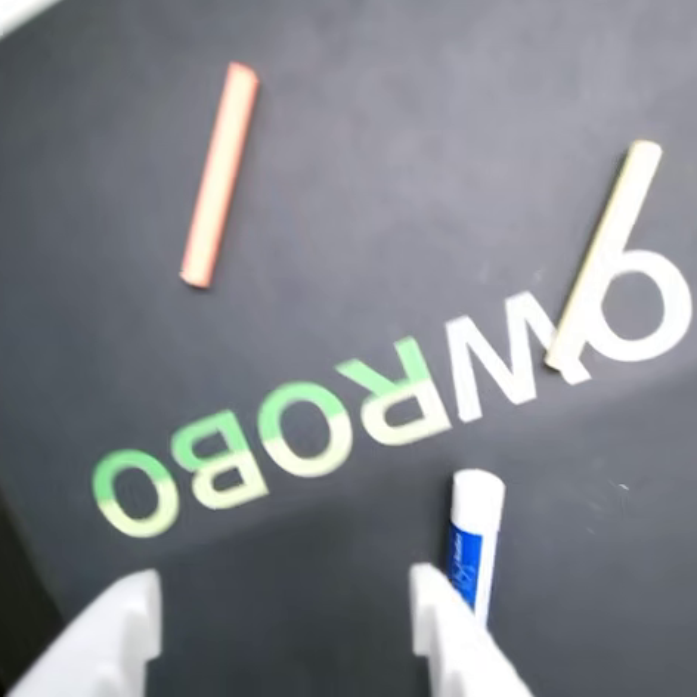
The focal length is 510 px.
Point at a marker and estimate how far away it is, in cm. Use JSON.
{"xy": [477, 489], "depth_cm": 19.4}
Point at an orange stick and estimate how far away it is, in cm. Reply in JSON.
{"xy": [235, 112], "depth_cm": 18.6}
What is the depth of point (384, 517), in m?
0.215
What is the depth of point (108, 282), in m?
0.212
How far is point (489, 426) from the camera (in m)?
0.202
